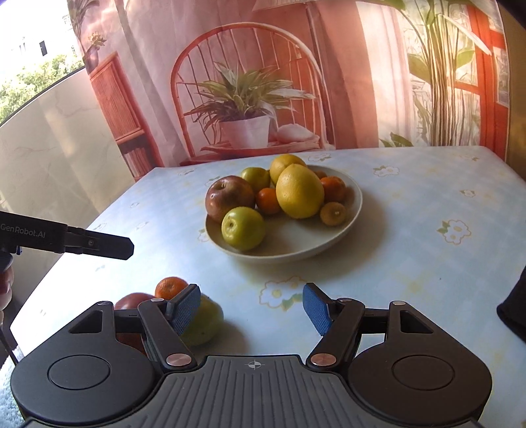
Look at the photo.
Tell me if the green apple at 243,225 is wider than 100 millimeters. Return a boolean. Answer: false
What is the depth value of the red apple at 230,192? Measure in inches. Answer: 11.7 inches
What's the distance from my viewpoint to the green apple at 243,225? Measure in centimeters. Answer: 26.1 centimeters
